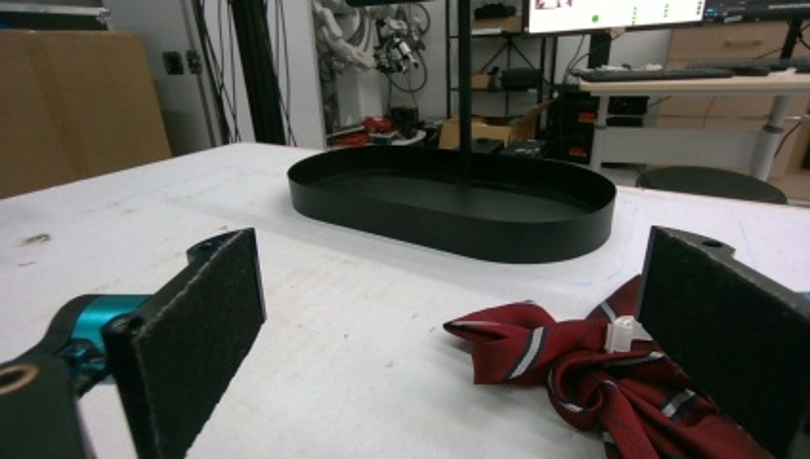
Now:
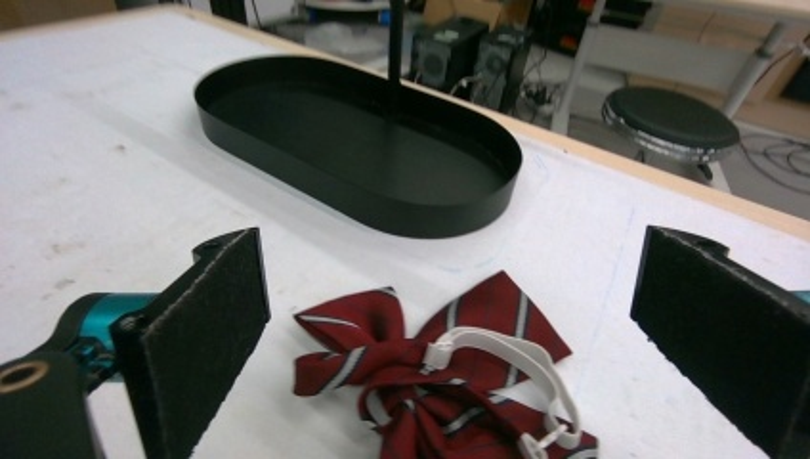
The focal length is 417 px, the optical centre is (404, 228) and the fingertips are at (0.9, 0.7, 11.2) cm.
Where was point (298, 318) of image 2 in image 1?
[450, 326]
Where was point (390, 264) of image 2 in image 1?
[517, 285]
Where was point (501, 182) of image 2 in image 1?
[595, 209]
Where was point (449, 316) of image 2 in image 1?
[607, 310]
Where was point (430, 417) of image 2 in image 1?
[641, 399]
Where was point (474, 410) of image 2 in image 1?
[682, 395]
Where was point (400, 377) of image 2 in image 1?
[592, 355]
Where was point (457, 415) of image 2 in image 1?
[667, 400]
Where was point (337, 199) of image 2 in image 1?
[440, 240]
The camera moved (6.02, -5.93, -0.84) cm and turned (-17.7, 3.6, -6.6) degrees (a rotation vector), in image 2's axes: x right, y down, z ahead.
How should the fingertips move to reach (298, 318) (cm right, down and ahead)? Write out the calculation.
In image 1: (450, 326)
Lens distortion: small
Corrected for the turn = (450, 326) rotated by (17.7, -3.6, 6.6) degrees = (419, 198)
Parallax in x = 419 − 298 = 121 px
Pixels from centre = 419 − 404 = 15 px
Depth = (focal length × move right − pixels from centre × move ahead) / parallax = (417 × 6.02 − 15 × (-0.84)) / 121 = (2510.34 − (-12.6)) / 121 = 2522.94 / 121 = 20.9 cm
Right of the camera = (x − centre x) × depth / focal length = (298 − 404) × 20.9 / 417 = -5.3 cm
Down from the camera = (y − centre y) × depth / focal length = (318 − 228) × 20.9 / 417 = 4.5 cm
From the fingertips = (right, down, depth) − fingertips = (-5.3, 4.5, 20.9) − (0.9, 0.7, 11.2) = (-6.2, 3.8, 9.7) cm
Between the fingers? no
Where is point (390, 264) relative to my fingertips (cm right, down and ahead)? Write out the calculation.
In image 1: (517, 285)
Lens distortion: small
Corrected for the turn = (517, 285) rotated by (17.7, -3.6, 6.6) degrees = (490, 167)
Parallax in x = 490 − 390 = 100 px
Pixels from centre = 490 − 404 = 86 px
Depth = (focal length × move right − pixels from centre × move ahead) / parallax = (417 × 6.02 − 86 × (-0.84)) / 100 = (2510.34 − (-72.24)) / 100 = 2582.58 / 100 = 25.8 cm
Right of the camera = (x − centre x) × depth / focal length = (390 − 404) × 25.8 / 417 = -0.9 cm
Down from the camera = (y − centre y) × depth / focal length = (264 − 228) × 25.8 / 417 = 2.2 cm
From the fingertips = (right, down, depth) − fingertips = (-0.9, 2.2, 25.8) − (0.9, 0.7, 11.2) = (-1.8, 1.5, 14.6) cm
Between the fingers? no
